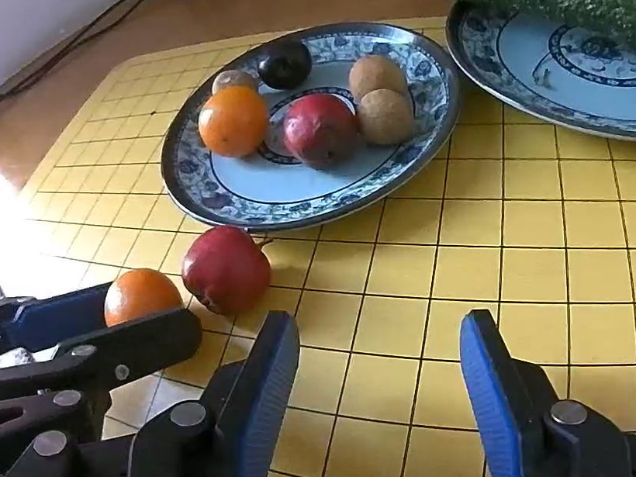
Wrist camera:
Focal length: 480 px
how wide the red fruit at (227,272) is?
(A) 13 millimetres
(B) 31 millimetres
(C) 8 millimetres
(D) 20 millimetres
=> (B)
What's the camera's distance to the red fruit at (227,272)?
(A) 84 millimetres
(B) 45 millimetres
(C) 154 millimetres
=> (C)
What distance is the blue-patterned plate at (266,191) from the camera at?
(A) 204 millimetres
(B) 141 millimetres
=> (A)
